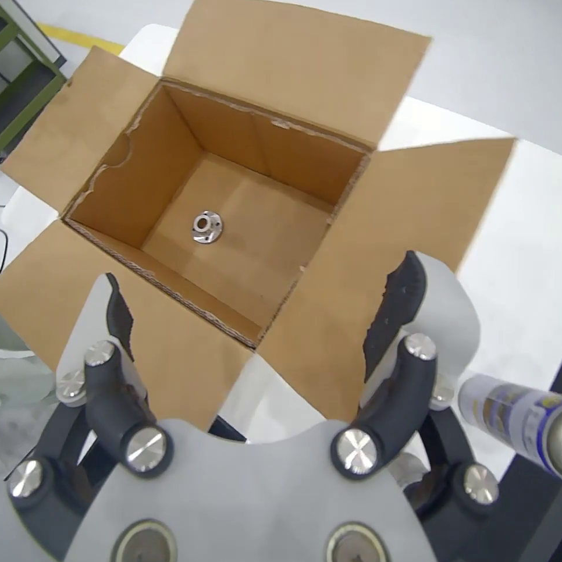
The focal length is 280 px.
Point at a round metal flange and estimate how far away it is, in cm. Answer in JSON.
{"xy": [206, 226], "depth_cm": 44.8}
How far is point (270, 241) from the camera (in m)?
0.439
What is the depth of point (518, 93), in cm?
108.3
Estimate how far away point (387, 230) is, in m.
0.221
